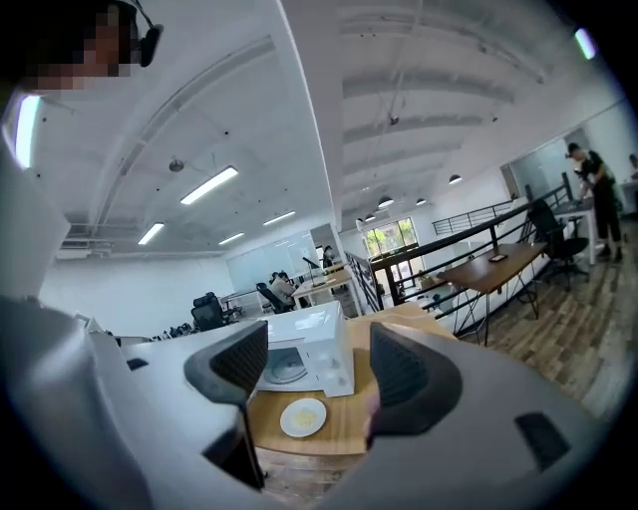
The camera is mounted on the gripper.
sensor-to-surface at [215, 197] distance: 3.5 metres
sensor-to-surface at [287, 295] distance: 3.0 metres
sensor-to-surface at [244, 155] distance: 2.6 metres
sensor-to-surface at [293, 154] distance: 3.1 metres
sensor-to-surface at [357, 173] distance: 4.5 metres
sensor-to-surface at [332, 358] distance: 0.4 metres
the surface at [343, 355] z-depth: 0.4 metres
